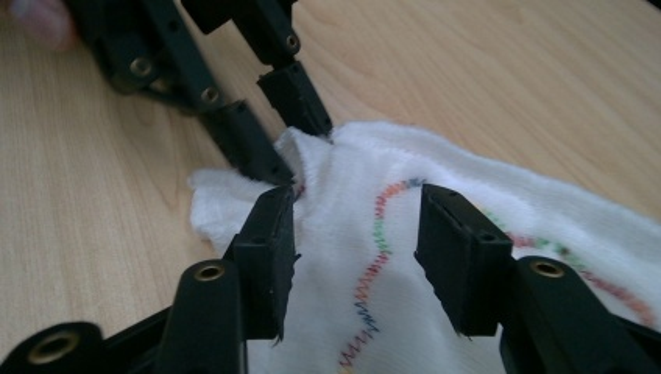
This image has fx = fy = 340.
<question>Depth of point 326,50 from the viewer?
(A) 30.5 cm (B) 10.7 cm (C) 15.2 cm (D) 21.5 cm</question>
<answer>D</answer>
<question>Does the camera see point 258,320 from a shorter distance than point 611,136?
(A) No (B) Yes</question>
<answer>B</answer>
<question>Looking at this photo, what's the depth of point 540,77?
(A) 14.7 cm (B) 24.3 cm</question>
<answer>B</answer>
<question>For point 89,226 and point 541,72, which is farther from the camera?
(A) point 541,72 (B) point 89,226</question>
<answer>A</answer>
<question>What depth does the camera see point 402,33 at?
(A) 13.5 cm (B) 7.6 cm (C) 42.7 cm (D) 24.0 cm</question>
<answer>D</answer>
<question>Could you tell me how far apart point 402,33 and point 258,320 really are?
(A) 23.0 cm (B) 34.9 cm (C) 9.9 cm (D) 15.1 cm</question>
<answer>A</answer>
